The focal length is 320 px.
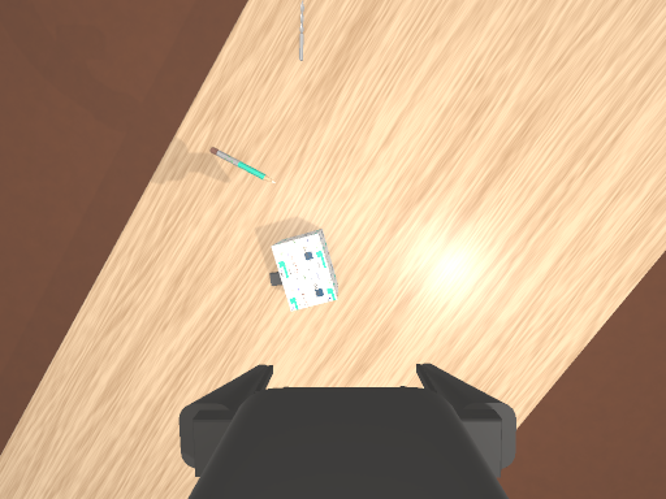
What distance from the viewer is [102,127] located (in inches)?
54.28

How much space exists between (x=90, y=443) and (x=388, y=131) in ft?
2.432

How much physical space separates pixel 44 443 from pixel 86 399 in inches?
4.86

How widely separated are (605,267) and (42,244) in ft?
6.537

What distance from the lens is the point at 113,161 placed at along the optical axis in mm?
1398

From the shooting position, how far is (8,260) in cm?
147.8

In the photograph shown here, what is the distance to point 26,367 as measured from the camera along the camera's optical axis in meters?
1.553

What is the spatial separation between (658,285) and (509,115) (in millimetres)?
1518

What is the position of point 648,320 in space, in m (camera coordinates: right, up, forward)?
(1.390, -0.312, 1.418)

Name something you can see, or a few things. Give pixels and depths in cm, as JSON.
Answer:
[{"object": "box", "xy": [306, 269], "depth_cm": 43.6}, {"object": "block", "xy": [275, 278], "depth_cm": 50.9}, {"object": "pencil", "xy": [241, 164], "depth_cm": 48.7}]

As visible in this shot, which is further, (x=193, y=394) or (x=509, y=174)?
(x=193, y=394)

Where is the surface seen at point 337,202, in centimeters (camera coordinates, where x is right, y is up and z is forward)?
(0.7, 7.4, 49.9)

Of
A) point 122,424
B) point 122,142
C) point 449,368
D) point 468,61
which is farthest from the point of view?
point 122,142

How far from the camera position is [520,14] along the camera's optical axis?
45.3cm

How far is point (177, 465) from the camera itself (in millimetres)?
576

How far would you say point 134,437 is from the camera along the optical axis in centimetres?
57.0

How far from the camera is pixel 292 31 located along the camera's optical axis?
466 millimetres

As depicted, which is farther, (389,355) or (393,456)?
(389,355)
